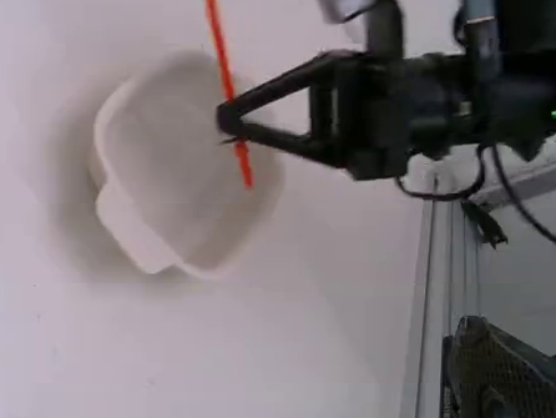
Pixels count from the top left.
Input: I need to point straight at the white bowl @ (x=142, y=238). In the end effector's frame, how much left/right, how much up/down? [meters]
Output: It's 0.042 meters to the left and 0.090 meters down.
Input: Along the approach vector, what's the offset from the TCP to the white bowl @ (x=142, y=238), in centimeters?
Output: Something like 16.8 centimeters.
